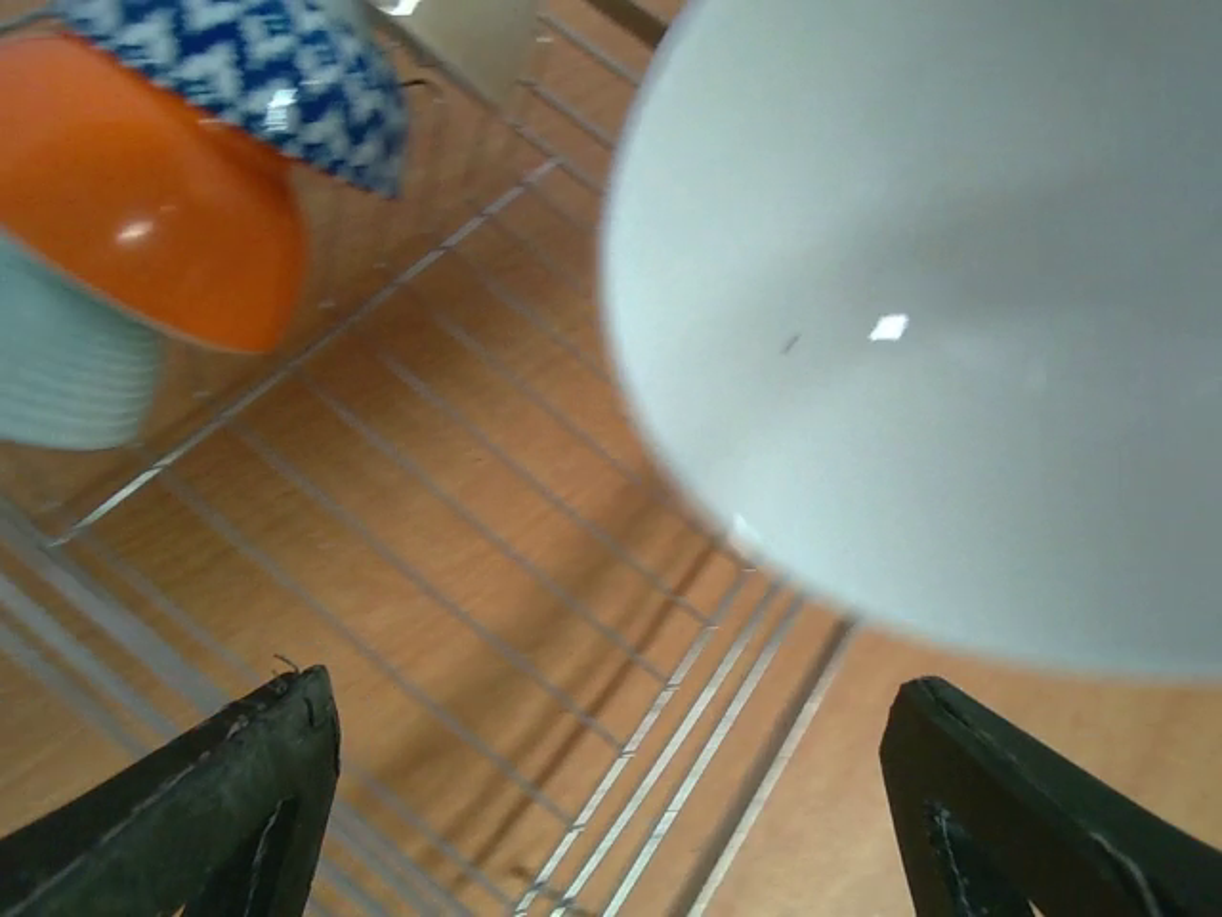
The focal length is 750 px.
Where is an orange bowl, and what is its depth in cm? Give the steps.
Position in the image: (159, 205)
Edges: (86, 285), (190, 105)
Span in pixels = sqrt((190 - 86)**2 + (285 - 105)**2) = 208 px
Actual span ~ 5.8 cm
Distance = focal length * actual span / span in pixels = 750 * 5.8 / 208 = 20.9 cm
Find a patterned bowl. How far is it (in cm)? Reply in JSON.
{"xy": [287, 71], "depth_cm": 21.3}
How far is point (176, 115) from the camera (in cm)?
20.5
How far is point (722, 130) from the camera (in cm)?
9.6
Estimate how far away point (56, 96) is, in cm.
19.4
